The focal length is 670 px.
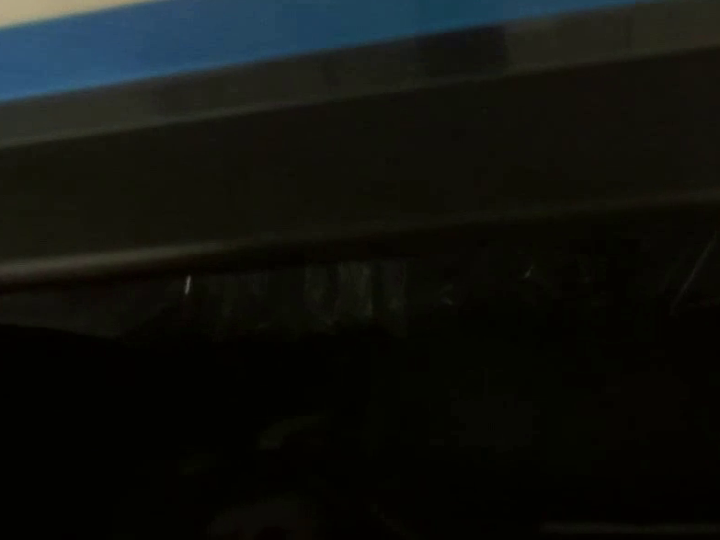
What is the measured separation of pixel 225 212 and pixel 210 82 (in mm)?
18

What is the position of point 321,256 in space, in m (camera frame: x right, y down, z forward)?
(-0.005, -0.002, 0.095)

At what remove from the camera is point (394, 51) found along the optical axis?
3.51 inches

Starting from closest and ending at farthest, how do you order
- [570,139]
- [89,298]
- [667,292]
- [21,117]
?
[570,139] → [21,117] → [89,298] → [667,292]

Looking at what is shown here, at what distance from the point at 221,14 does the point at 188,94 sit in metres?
0.01

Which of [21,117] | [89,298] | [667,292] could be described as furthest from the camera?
[667,292]

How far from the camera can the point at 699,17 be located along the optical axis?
7.9 centimetres

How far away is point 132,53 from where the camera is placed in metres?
0.10

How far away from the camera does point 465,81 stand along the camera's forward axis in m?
0.09

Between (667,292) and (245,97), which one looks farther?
(667,292)

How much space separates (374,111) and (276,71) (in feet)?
0.05

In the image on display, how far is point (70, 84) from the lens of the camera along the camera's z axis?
0.10m

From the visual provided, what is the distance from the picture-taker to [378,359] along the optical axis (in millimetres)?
487

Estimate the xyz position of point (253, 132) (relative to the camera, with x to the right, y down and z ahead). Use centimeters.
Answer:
(-1.4, -1.9, 9.4)

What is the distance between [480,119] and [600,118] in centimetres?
1.5

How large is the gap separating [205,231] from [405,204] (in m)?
0.03

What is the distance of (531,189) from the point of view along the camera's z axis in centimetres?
8.3

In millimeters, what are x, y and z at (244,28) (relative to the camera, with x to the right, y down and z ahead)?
(-16, -33, 96)

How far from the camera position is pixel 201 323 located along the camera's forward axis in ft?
1.41

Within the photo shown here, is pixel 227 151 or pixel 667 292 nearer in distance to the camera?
pixel 227 151

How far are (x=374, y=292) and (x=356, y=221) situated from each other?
40.7 cm

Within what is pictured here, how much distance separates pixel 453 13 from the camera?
8.8 cm

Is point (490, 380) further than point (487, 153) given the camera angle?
Yes
